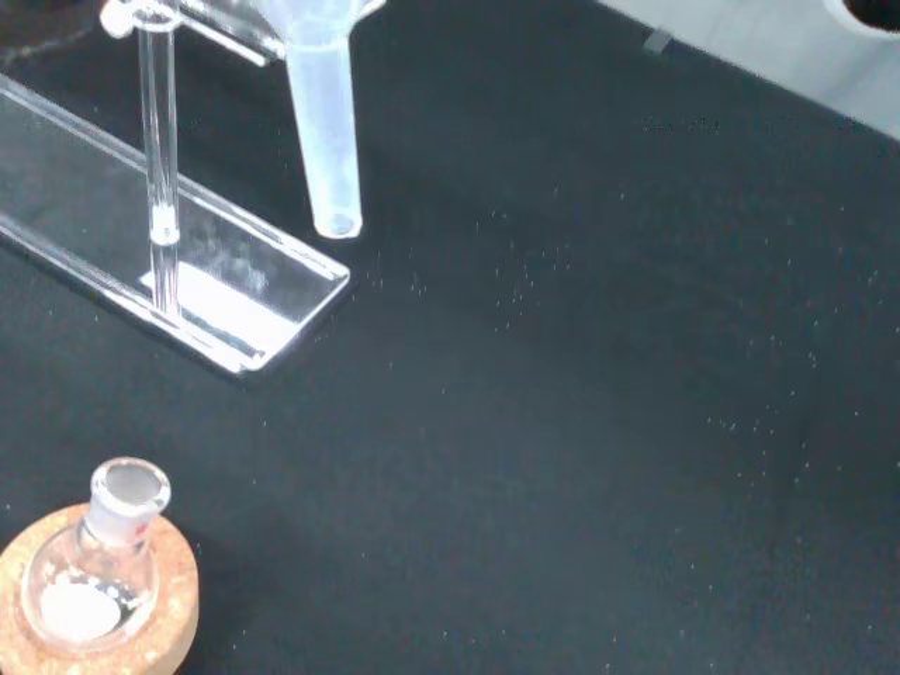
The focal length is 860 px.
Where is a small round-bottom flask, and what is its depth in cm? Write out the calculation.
Position in the image: (92, 580)
Edges: (49, 645), (168, 481)
Size in the image = sqrt((168 - 49)^2 + (645 - 481)^2) = 203 px
True size: about 7.8 cm
Distance from the camera = focal length * true size / size in the image = 860 * 7.8 / 203 = 33.0 cm
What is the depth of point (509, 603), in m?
0.403
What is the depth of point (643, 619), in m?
0.414
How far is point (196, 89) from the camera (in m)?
0.596
